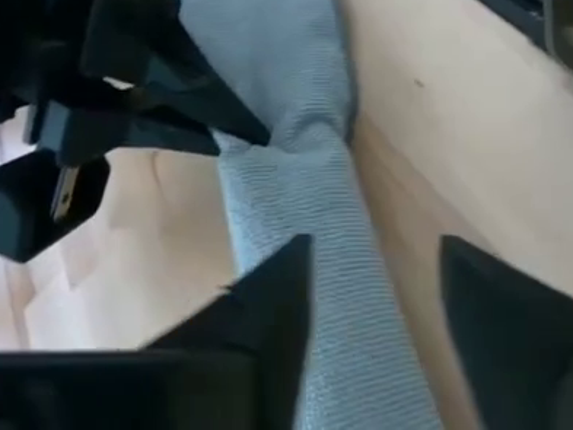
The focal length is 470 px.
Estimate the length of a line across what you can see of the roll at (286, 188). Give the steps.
Real size: about 5.6 cm
Edge pixels: (224, 204), (354, 171)
Size in pixels = sqrt((354 - 224)^2 + (204 - 171)^2) = 134 px
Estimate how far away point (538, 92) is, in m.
0.20
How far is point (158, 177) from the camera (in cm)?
29.1
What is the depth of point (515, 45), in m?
0.21
